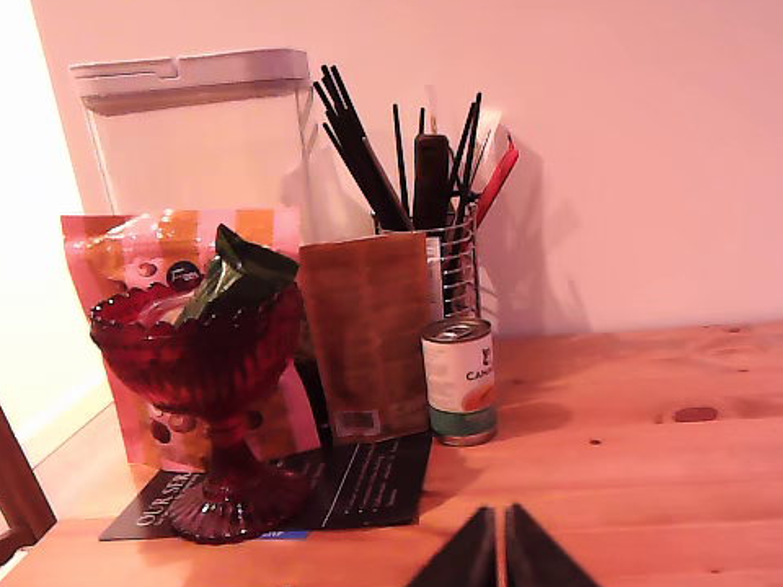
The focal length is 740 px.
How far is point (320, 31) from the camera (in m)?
0.696
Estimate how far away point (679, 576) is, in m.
0.374
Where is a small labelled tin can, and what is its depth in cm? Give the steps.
Pixel: (457, 343)
Edge pixels: (455, 317), (463, 444)
Span in pixels = √((463 − 455)² + (444 − 317)²) = 127 px
True span ≈ 9.5 cm
Distance from the camera = focal length × true span / span in pixels = 740 × 9.5 / 127 = 55.4 cm
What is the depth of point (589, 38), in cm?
68.2
